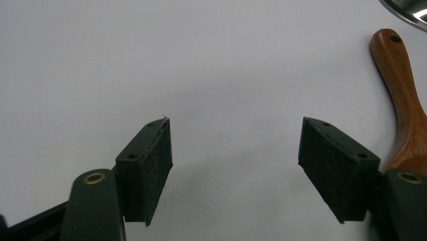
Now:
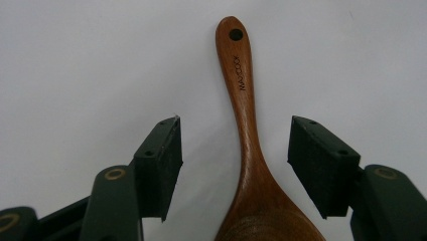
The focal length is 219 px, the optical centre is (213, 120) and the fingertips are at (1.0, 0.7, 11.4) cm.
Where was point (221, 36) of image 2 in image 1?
[382, 37]
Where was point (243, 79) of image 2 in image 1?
[404, 64]
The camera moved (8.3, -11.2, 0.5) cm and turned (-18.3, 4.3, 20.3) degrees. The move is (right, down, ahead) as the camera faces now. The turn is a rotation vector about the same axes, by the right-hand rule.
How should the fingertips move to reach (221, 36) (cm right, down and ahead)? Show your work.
In image 1: (382, 37)
Lens distortion: small
With the camera's turn undone = (382, 37) rotated by (18.3, -4.3, -20.3) degrees = (336, -116)
Parallax in y = -116 - 36 = -152 px
Pixels from centre = -116 - 120 = -236 px
Depth = (focal length * move down - pixels from centre * move ahead) / parallax = (219 * (-11.2) - (-236) * 0.5) / (-152) = (-2452.8 - (-118)) / (-152) = -2334.8 / (-152) = 15.4 cm
Right of the camera = (x - centre x) * depth / focal length = (221 - 213) * 15.4 / 219 = 0.6 cm
Down from the camera = (y - centre y) * depth / focal length = (36 - 120) * 15.4 / 219 = -5.9 cm
Offset = (right, down, depth) - fingertips = (0.6, -5.9, 15.4) - (1.0, 0.7, 11.4) = (-0.4, -6.6, 4.0) cm
Between the fingers? no
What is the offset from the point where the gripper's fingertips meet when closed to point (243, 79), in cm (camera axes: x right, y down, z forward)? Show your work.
In image 1: (404, 64)
Lens distortion: small
With the camera's turn undone = (404, 64) rotated by (18.3, -4.3, -20.3) degrees = (363, -86)
Parallax in y = -86 - 79 = -165 px
Pixels from centre = -86 - 120 = -206 px
Depth = (focal length * move down - pixels from centre * move ahead) / parallax = (219 * (-11.2) - (-206) * 0.5) / (-165) = (-2452.8 - (-103)) / (-165) = -2349.8 / (-165) = 14.2 cm
Right of the camera = (x - centre x) * depth / focal length = (243 - 213) * 14.2 / 219 = 1.9 cm
Down from the camera = (y - centre y) * depth / focal length = (79 - 120) * 14.2 / 219 = -2.7 cm
Offset = (right, down, depth) - fingertips = (1.9, -2.7, 14.2) - (1.0, 0.7, 11.4) = (0.9, -3.4, 2.8) cm
Between the fingers? no
